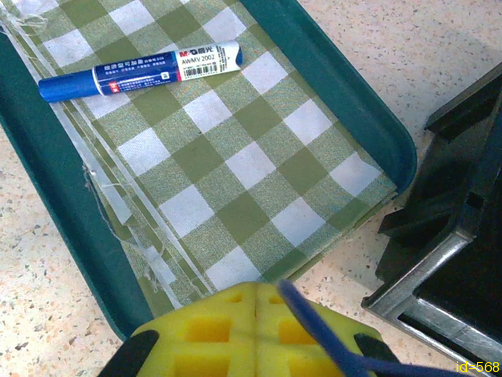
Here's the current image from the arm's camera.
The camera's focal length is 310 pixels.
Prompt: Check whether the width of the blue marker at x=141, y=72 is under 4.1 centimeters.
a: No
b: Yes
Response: b: Yes

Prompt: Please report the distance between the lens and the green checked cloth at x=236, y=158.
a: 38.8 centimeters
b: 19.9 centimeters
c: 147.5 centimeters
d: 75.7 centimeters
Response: b: 19.9 centimeters

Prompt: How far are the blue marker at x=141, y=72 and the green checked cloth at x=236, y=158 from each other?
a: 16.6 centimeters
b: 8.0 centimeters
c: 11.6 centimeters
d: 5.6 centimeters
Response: b: 8.0 centimeters

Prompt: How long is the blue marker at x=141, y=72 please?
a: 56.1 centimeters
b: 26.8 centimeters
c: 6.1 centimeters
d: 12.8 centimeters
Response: d: 12.8 centimeters

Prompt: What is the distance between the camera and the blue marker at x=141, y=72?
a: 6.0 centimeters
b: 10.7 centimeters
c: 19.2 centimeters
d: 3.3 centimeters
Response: c: 19.2 centimeters

